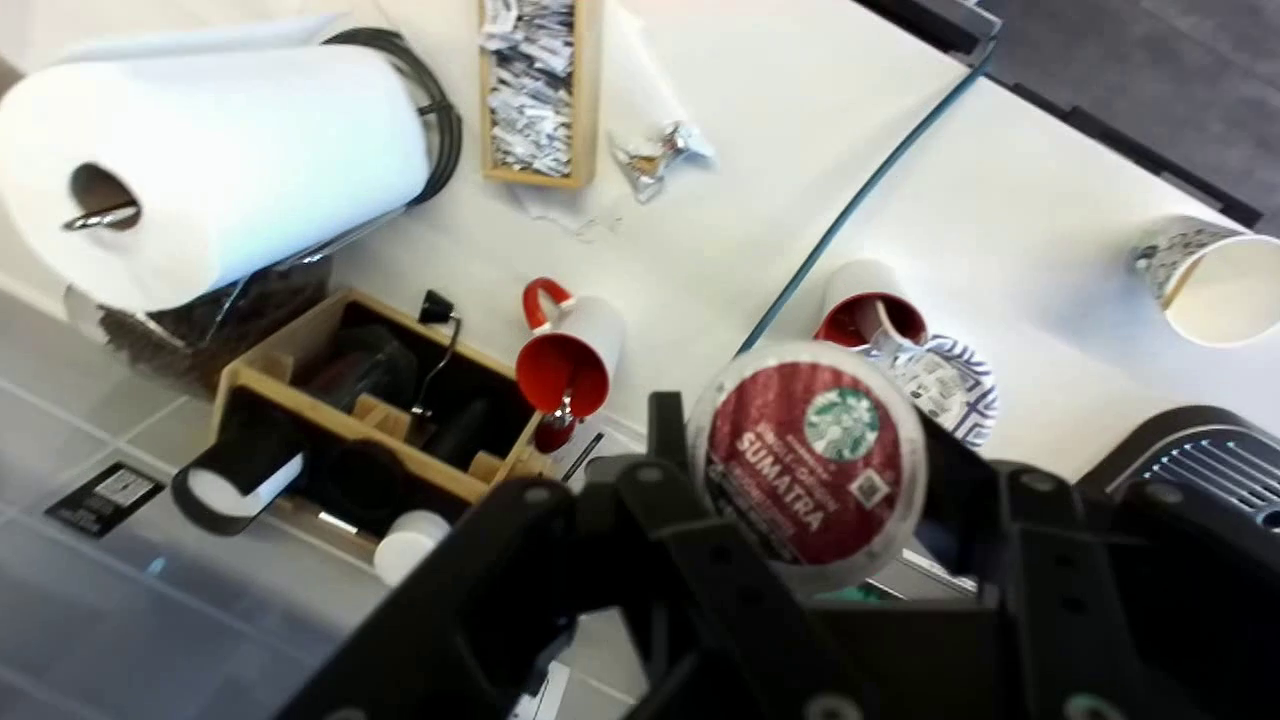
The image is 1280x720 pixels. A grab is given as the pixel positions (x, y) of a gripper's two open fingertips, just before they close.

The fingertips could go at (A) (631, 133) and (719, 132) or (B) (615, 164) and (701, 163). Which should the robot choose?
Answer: A

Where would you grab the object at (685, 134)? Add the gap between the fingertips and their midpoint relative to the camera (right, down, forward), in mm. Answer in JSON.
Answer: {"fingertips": [[658, 124], [682, 171]], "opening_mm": 46, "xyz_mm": [23, -195, 666]}

